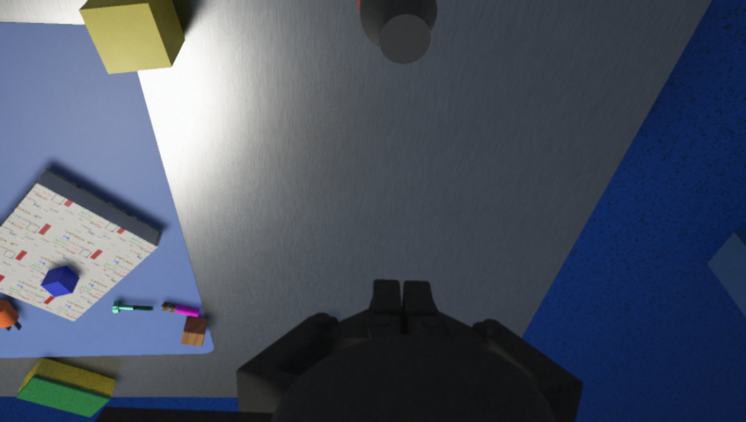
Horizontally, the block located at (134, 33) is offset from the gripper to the left.
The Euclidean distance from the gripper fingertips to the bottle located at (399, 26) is 0.190 m.
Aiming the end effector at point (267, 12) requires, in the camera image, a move up.
